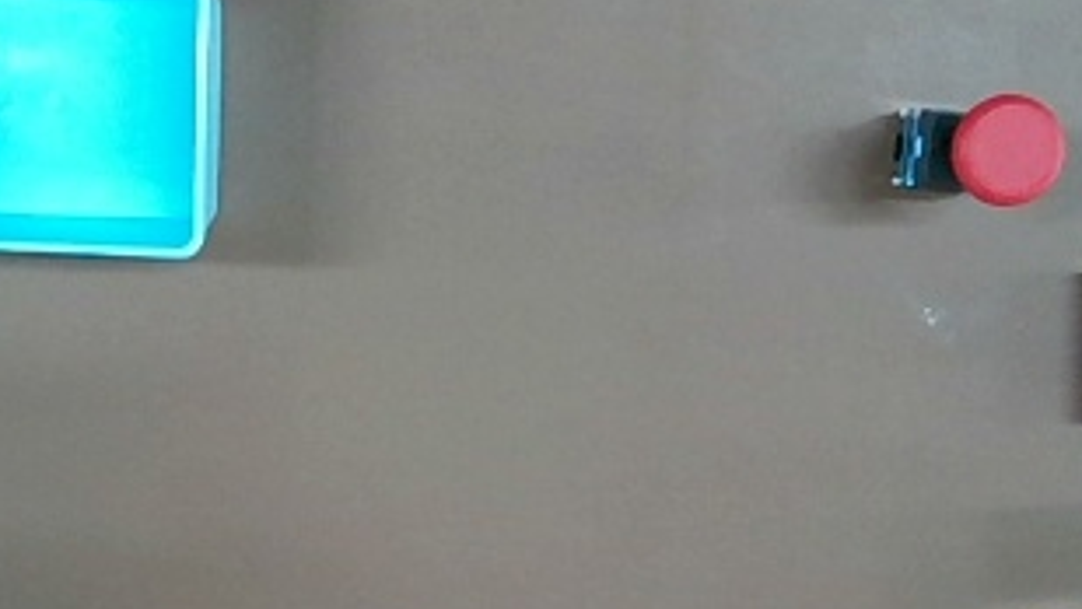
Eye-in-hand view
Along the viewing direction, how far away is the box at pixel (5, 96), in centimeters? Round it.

about 54 cm

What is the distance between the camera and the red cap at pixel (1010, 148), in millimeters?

about 466 mm

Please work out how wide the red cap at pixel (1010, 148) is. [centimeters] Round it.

about 4 cm

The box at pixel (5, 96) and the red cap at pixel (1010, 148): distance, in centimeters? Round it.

about 38 cm

